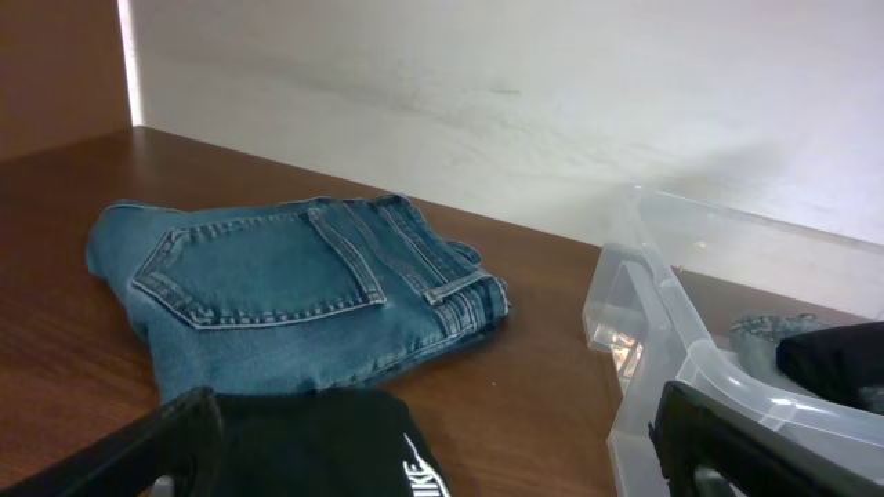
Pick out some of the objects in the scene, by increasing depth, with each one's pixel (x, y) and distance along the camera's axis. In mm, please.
1. black garment: [340, 442]; 246 mm
2. black cloth: [344, 442]; 247 mm
3. blue denim jeans: [319, 293]; 319 mm
4. black garment: [833, 363]; 353 mm
5. gray cloth: [754, 340]; 426 mm
6. clear plastic bin: [695, 265]; 428 mm

